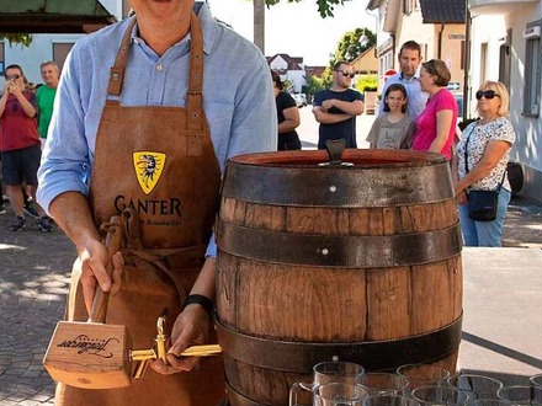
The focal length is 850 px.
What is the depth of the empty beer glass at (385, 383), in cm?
147.8
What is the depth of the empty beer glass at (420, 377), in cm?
152.6
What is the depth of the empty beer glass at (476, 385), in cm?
148.6
